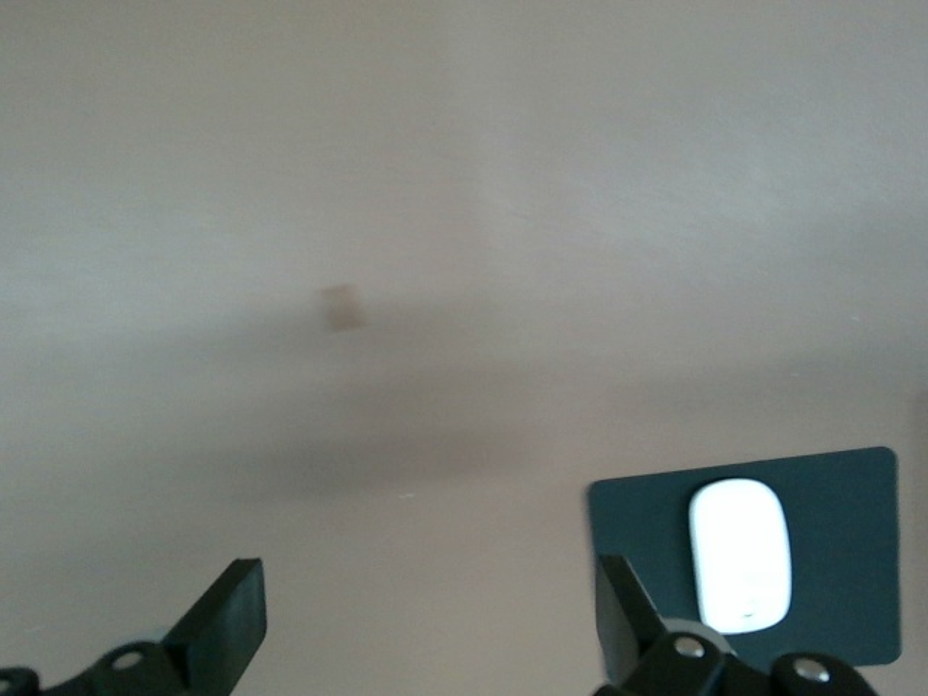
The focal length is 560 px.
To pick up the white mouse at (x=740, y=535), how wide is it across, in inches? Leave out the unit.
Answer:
2.5
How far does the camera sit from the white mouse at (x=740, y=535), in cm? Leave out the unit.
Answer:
37.0
